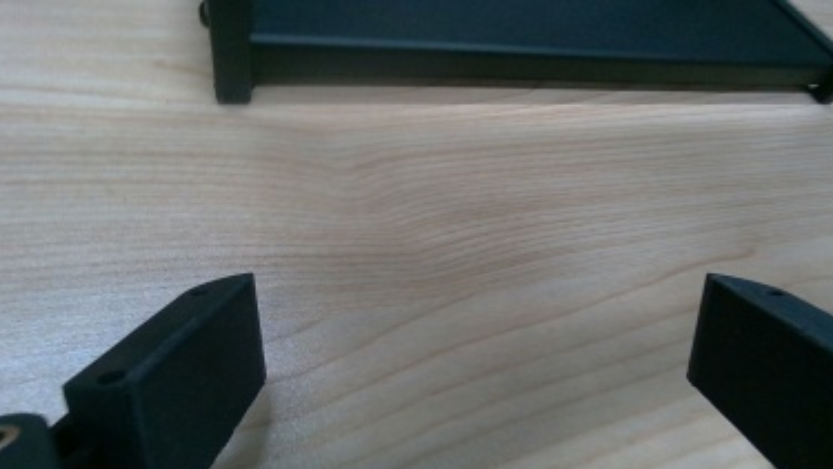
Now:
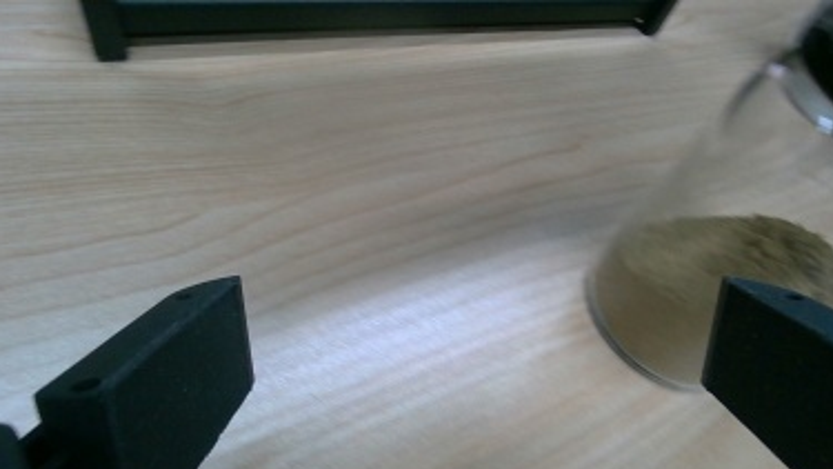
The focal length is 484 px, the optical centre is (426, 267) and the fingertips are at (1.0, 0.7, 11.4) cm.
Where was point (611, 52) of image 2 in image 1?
[782, 123]
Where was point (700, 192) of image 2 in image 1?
out of view
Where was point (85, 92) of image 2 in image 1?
[202, 143]
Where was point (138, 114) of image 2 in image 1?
[257, 176]
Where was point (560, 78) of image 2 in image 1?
[721, 156]
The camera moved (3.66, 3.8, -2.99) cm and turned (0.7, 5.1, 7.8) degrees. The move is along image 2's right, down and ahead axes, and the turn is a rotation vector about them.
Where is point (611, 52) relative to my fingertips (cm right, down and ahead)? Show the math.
In image 1: (782, 123)
Lens distortion: small
With the camera's turn undone = (782, 123) rotated by (-0.7, -5.1, -7.8) degrees = (698, 96)
Parallax in x = 698 − 611 = 87 px
Pixels from centre = 698 − 426 = 272 px
Depth = (focal length × move right − pixels from centre × move ahead) ÷ parallax = (484 × 3.66 − 272 × (-2.99)) ÷ 87 = (1771.44 − (-813.28)) ÷ 87 = 2584.72 ÷ 87 = 29.7 cm
Right of the camera ≈ 11.5 cm
Down from the camera ≈ -13.3 cm
From the fingertips = (right, down, depth) − fingertips = (11.5, -13.3, 29.7) − (1.0, 0.7, 11.4) = (10.5, -14.0, 18.3) cm
Would the fingertips close on that exact spot? no
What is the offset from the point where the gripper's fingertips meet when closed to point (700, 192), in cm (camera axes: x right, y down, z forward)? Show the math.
In image 1: out of view, so can't triangulate
Estimated depth ≈ 13.0 cm
Right of the camera = (x − centre x) × depth ÷ focal length = (700 − 426) × 13.0 ÷ 484 = 7.4 cm
Down from the camera = (y − centre y) × depth ÷ focal length = (192 − 267) × 13.0 ÷ 484 = -2.0 cm
From the fingertips = (right, down, depth) − fingertips = (7.4, -2.0, 13.0) − (1.0, 0.7, 11.4) = (6.4, -2.7, 1.6) cm
Would the fingertips close on that exact spot? no
